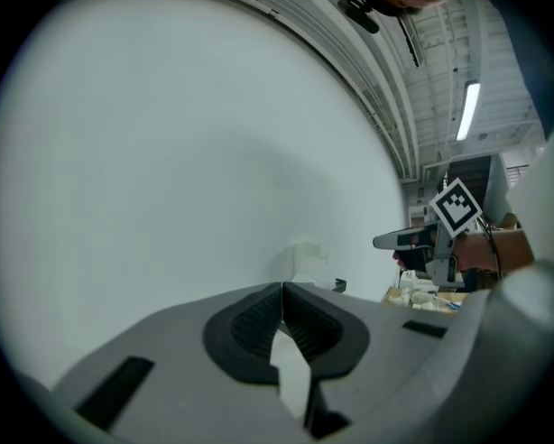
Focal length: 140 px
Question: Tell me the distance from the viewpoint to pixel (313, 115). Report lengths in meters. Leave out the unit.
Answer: 0.403

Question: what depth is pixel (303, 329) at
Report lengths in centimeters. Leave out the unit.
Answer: 7.9

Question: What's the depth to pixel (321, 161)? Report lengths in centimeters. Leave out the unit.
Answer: 39.9

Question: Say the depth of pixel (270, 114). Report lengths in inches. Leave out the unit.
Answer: 11.4

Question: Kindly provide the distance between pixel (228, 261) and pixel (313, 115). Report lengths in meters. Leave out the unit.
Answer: 0.533

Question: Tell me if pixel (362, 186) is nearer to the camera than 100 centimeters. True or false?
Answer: true

